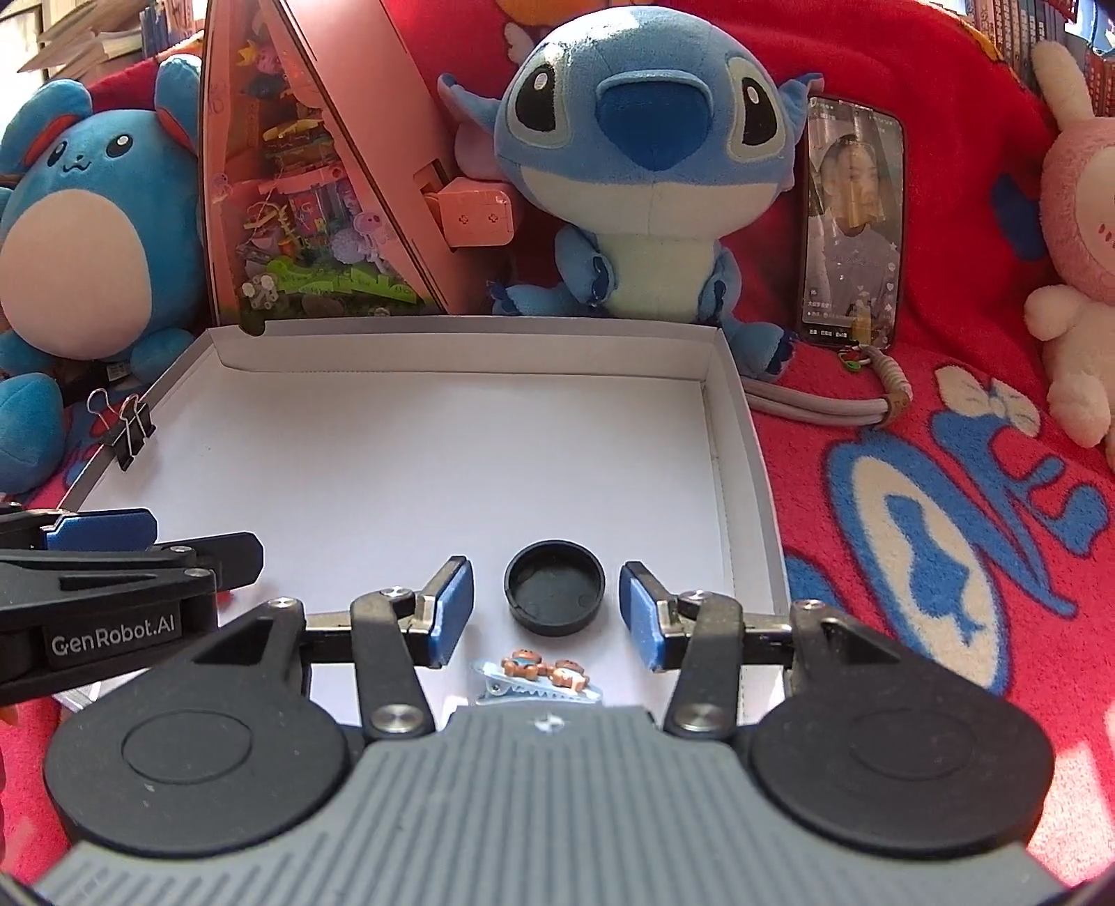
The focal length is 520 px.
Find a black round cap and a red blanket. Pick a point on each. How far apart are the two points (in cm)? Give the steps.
Black round cap: pixel (555, 580), depth ≈ 17.5 cm
Red blanket: pixel (958, 527), depth ≈ 18.3 cm
Offset in the image plane ≈ 18.7 cm
Depth offset = 18.3 − 17.5 = 0.8 cm
Straight-line distance = √(offset in the image plane² + depth offset²) = √(18.7² + 0.8²) = 18.7 cm
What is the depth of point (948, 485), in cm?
20.1
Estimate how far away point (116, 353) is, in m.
0.267
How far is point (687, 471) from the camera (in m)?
0.215
